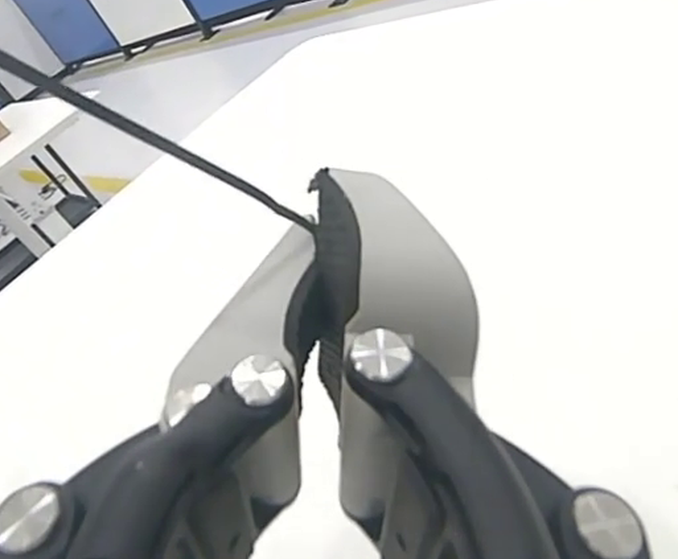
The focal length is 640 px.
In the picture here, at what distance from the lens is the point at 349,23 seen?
8.357 ft

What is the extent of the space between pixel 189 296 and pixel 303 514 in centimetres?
18.7

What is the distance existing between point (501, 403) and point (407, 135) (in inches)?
8.81

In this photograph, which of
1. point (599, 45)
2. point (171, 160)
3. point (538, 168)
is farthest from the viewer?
point (171, 160)

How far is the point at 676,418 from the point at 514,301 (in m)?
0.078

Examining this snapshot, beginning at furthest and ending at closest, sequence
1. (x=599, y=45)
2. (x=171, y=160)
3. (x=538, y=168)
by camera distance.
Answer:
(x=171, y=160)
(x=599, y=45)
(x=538, y=168)

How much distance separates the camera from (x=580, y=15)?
0.401m

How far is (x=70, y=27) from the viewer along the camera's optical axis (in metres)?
4.635

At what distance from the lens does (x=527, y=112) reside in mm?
349

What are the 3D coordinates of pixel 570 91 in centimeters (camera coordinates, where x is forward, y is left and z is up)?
(34.4, -13.8, 11.2)

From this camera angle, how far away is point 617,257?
9.72 inches

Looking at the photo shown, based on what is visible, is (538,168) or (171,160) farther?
(171,160)

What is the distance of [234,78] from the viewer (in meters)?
2.757

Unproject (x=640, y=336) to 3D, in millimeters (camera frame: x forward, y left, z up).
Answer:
(218, -109, -19)

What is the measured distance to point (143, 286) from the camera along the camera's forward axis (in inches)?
16.57

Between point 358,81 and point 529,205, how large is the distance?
0.265 meters

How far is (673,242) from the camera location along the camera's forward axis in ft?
0.784

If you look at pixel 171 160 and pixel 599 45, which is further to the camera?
pixel 171 160

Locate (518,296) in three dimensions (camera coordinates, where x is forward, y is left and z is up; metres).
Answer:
(0.258, -0.078, -0.006)

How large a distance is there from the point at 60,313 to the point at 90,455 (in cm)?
16.9

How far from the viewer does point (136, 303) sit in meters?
0.406

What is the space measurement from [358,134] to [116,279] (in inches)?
8.28
